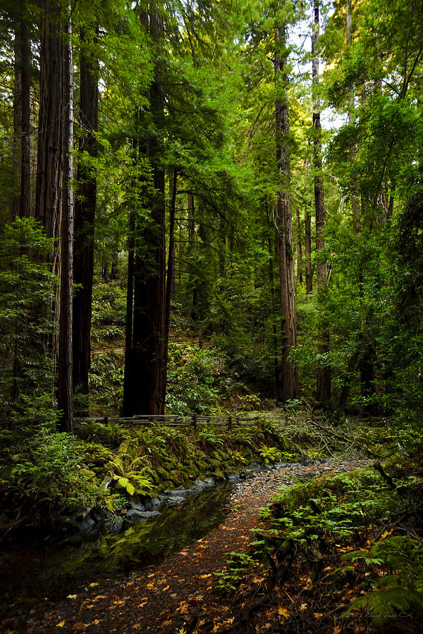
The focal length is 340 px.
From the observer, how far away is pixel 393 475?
4.77m

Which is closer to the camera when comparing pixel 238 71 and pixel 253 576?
pixel 253 576

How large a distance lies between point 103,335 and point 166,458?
10039mm

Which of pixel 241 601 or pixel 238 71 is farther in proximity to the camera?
pixel 238 71

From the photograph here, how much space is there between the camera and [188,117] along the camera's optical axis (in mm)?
9289

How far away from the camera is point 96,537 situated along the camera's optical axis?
5434mm

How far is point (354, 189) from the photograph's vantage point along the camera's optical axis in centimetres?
867

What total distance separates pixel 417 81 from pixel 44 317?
890 centimetres

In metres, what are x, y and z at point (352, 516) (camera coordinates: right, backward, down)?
(1.67, -4.02, 2.35)

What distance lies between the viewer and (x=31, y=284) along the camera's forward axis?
627 cm

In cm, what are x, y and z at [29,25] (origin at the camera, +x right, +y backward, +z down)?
(-499, -932, -799)

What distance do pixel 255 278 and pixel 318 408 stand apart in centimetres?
668

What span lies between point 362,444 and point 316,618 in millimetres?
9363

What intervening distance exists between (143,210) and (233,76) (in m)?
4.32

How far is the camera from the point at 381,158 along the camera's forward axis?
23.8 feet

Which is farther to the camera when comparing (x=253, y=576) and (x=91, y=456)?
(x=91, y=456)

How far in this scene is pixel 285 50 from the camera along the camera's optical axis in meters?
11.3

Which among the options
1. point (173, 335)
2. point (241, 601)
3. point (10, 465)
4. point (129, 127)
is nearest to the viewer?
point (241, 601)

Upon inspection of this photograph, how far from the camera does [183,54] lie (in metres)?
9.73

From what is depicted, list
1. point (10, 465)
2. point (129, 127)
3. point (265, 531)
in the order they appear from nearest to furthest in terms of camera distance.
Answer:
point (265, 531), point (10, 465), point (129, 127)

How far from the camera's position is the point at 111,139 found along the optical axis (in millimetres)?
9008

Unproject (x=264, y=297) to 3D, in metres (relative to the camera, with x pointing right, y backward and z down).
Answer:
(2.54, -16.27, -0.93)

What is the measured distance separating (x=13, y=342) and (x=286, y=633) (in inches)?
225
